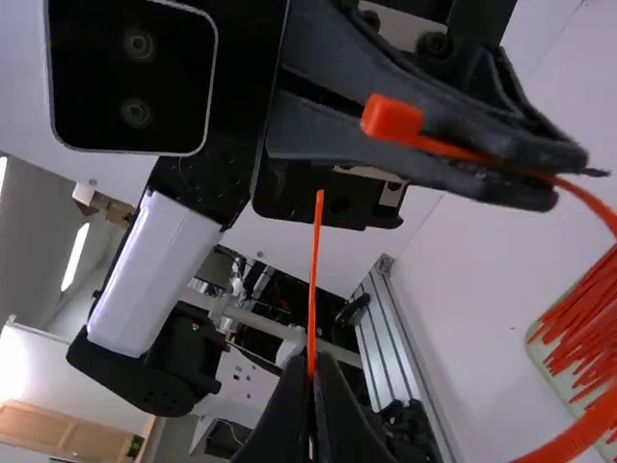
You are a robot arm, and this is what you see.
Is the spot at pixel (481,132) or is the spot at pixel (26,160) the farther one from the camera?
The spot at pixel (26,160) is further away.

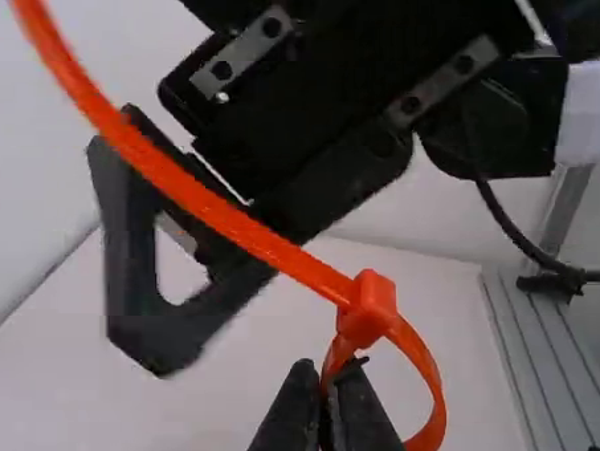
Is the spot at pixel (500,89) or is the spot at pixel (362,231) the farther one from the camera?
The spot at pixel (362,231) is further away.

